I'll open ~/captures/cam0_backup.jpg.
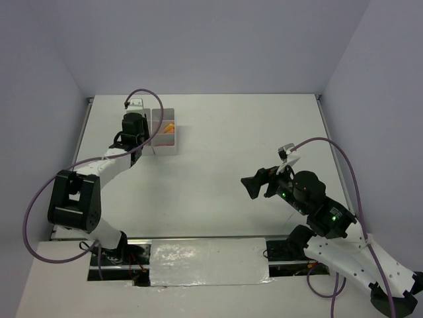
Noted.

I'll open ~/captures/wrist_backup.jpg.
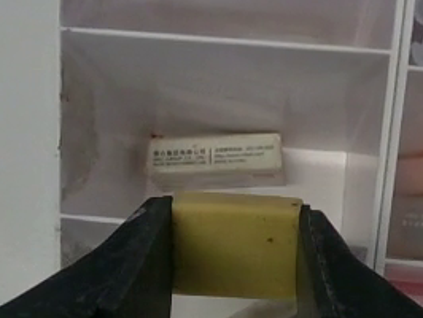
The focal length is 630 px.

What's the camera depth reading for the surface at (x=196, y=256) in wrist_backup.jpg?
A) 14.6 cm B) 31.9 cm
A
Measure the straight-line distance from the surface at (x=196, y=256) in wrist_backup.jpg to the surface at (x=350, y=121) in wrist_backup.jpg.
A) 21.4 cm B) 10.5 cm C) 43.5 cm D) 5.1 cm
B
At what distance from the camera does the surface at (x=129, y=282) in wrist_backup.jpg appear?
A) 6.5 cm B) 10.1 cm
B
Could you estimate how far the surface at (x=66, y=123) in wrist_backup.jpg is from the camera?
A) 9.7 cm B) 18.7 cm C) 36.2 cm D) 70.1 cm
B
